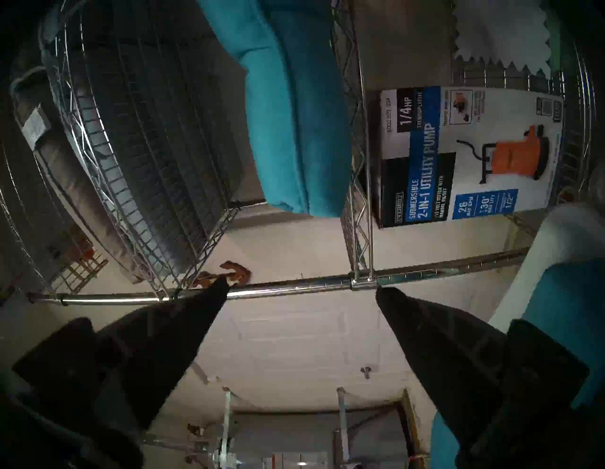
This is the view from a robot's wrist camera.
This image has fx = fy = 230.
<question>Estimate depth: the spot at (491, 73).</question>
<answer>369 millimetres, roughly.</answer>
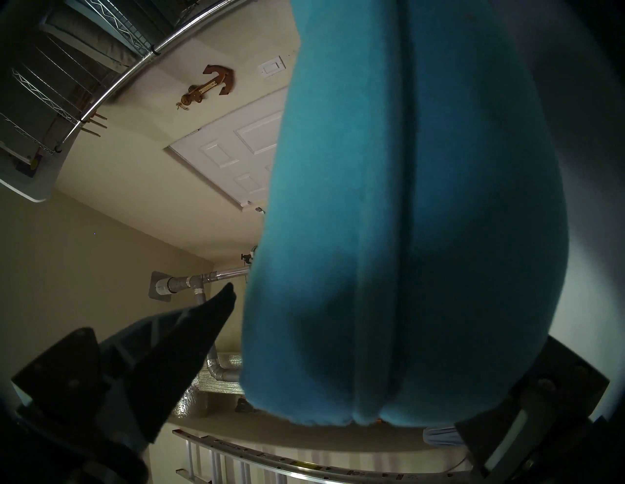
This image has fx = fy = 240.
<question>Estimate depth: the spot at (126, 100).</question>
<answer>1038 millimetres, roughly.</answer>
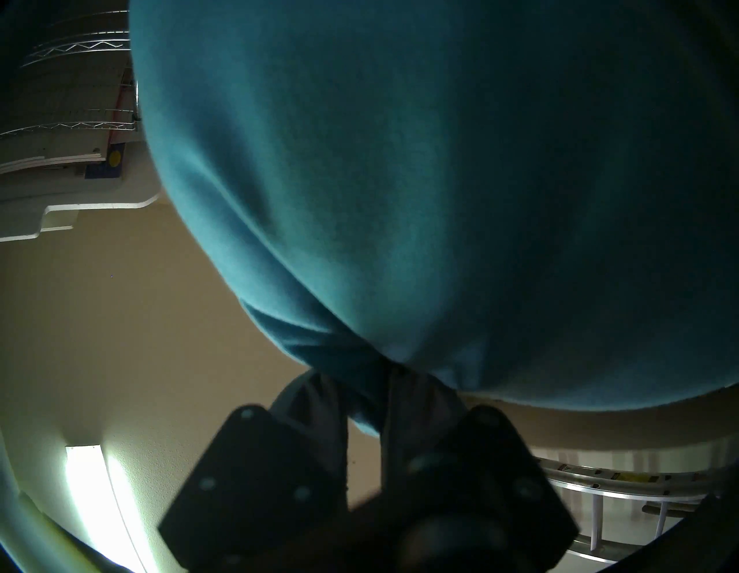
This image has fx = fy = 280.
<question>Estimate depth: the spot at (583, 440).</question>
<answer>1171 millimetres, roughly.</answer>
